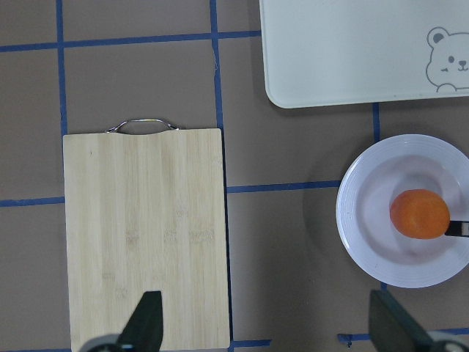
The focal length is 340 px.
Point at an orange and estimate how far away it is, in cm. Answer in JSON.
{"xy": [419, 213], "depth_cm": 46.0}
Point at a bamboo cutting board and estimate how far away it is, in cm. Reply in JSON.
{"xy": [145, 196], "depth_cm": 52.0}
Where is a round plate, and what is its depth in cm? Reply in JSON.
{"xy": [406, 161], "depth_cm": 50.2}
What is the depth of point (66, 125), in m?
0.527
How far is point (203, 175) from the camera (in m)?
0.519
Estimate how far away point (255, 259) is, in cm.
52.6
